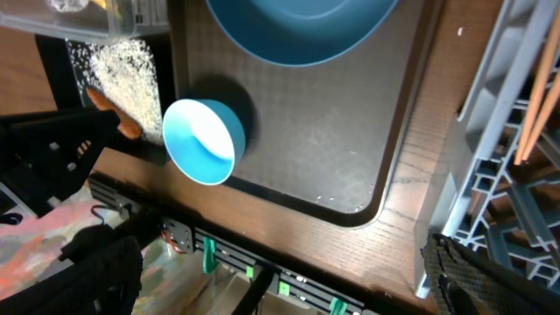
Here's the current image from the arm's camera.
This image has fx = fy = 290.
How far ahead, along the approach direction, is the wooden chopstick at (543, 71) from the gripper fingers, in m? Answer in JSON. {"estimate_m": 0.147}
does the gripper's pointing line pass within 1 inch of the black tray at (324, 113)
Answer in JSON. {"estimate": false}
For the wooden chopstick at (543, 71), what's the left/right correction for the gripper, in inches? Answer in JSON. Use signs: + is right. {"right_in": 7.8}
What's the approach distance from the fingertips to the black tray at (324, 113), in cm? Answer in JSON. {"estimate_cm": 24.5}
